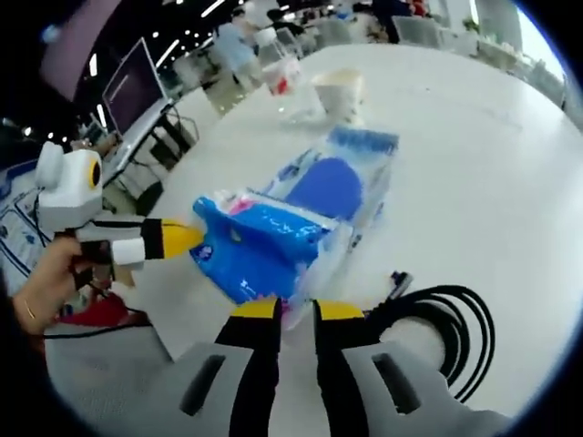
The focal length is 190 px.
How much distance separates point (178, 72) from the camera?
3.14 m

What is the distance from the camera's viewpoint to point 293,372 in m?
0.12

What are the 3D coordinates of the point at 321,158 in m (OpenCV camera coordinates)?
(0.031, -0.068, 0.225)

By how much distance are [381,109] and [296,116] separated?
146mm

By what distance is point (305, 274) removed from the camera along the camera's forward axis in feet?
0.41

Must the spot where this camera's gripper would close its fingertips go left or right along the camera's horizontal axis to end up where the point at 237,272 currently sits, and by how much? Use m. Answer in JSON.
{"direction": "left", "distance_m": 0.058}

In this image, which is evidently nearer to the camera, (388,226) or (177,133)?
(388,226)

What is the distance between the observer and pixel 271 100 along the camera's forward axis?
1.382 ft

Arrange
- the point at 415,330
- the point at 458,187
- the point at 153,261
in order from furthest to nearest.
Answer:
the point at 153,261, the point at 458,187, the point at 415,330

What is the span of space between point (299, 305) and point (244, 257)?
57 millimetres

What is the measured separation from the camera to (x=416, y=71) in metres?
0.31

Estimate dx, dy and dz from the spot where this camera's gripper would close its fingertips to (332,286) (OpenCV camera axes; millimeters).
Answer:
(19, 5, 25)

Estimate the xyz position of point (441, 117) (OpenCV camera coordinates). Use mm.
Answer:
(226, -151, 208)

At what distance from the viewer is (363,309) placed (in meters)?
0.13

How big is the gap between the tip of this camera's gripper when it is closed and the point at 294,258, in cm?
2.9

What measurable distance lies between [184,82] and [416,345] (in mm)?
5566

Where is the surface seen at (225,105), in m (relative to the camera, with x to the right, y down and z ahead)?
(-1.254, -1.970, 2.903)

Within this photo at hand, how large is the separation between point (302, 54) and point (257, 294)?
2.82 metres

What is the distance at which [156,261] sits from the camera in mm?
252

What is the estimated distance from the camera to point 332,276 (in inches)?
6.03

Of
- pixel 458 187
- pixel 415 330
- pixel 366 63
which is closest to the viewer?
pixel 415 330

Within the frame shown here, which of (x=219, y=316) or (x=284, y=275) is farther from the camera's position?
(x=219, y=316)

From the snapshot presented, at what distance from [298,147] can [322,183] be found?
0.10 metres

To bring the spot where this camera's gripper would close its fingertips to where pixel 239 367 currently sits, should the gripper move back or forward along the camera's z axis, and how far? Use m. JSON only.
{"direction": "back", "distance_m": 0.079}

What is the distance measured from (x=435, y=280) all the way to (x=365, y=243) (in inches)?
2.87

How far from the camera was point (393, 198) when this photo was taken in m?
0.17

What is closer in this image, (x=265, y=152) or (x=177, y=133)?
(x=265, y=152)
